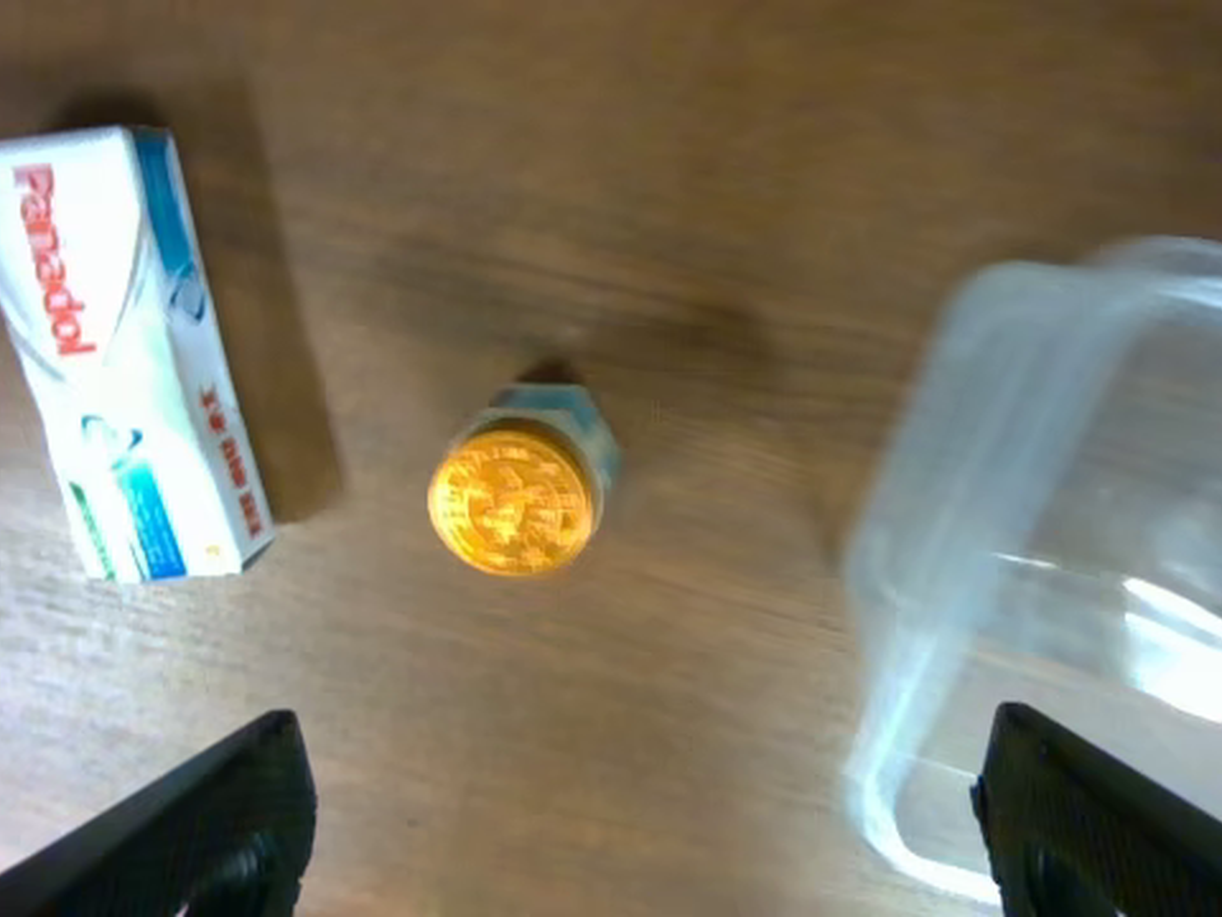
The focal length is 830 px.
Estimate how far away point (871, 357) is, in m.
0.236
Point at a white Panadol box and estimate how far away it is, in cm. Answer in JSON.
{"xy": [72, 199], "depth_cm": 20.7}
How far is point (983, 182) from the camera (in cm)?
21.9
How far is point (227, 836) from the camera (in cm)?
7.7
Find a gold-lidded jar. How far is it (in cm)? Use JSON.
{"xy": [525, 475], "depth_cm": 19.8}
